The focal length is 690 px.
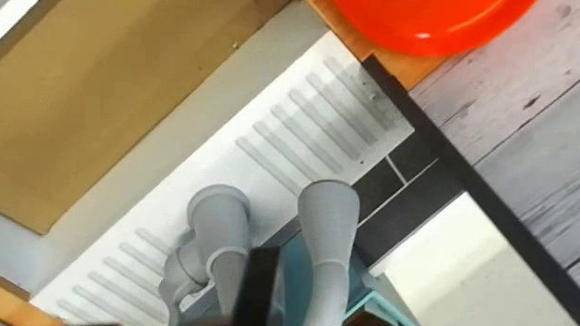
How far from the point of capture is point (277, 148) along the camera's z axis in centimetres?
52.9

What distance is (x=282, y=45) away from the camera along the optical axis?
0.53 meters

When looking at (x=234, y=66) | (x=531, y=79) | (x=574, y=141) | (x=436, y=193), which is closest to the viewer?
(x=574, y=141)

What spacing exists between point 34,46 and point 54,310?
0.683 feet

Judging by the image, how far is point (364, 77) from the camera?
51.6cm

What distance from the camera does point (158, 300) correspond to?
57.4 cm

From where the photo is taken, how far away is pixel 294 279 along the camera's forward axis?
44.9cm

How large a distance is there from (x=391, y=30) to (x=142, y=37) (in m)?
0.21

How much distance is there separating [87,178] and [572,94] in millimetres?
415

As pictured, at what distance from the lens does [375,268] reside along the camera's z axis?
0.47m

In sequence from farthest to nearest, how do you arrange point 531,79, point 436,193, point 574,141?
1. point 436,193
2. point 531,79
3. point 574,141

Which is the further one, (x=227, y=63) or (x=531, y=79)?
(x=227, y=63)

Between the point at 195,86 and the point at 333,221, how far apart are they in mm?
272

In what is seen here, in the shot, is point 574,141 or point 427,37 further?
point 427,37

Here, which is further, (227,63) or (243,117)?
(227,63)

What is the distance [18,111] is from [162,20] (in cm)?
13.9

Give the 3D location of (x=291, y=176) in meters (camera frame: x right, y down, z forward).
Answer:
(0.002, 0.011, 0.543)

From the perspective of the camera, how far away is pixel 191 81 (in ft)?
1.96

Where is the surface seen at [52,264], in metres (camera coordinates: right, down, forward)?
(-0.191, 0.083, 0.575)

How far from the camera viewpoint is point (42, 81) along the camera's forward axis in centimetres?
57.6

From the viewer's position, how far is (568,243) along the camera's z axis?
345 mm

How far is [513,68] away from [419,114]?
0.08 metres

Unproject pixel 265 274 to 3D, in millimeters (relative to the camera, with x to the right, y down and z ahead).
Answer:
(-5, 22, 138)
